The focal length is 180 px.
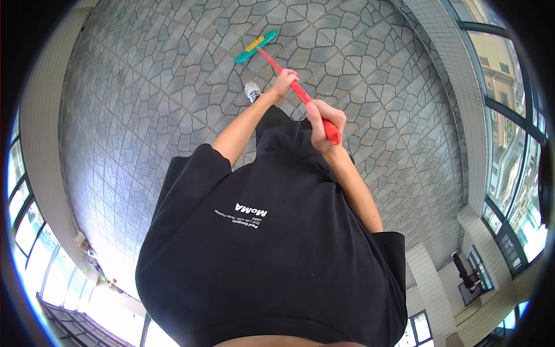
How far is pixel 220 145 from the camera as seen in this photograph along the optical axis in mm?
360

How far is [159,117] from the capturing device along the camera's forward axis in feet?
4.183

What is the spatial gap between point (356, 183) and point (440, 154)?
2.137 m

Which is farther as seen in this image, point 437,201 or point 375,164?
point 437,201

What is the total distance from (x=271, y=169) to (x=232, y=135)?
0.388 feet

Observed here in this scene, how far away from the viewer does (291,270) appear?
17.6 centimetres

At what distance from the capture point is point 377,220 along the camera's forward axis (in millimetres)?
374

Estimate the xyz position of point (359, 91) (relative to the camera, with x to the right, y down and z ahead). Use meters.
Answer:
(0.643, -0.766, 1.224)

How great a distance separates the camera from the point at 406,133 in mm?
1414

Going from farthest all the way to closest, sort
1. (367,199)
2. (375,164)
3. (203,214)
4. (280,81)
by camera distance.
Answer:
(375,164) → (280,81) → (367,199) → (203,214)

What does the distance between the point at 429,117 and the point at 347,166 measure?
1815mm

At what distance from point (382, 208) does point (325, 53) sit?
183.3 cm

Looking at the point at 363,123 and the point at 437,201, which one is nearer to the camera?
the point at 363,123

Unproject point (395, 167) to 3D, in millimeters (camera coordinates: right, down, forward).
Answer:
(1229, -175, 1629)

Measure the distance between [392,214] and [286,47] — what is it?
7.364 ft

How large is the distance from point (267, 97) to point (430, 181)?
236.6cm

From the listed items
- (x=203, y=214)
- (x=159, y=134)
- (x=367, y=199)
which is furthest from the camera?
(x=159, y=134)

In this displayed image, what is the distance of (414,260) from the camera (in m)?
2.280

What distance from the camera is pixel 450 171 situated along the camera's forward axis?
5.327 ft

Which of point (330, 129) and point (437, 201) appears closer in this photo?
point (330, 129)

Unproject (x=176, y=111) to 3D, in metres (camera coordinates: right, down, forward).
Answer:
(-0.933, -0.641, 1.278)

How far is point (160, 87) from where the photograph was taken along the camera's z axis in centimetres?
110.7

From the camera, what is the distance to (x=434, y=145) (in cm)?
145.6
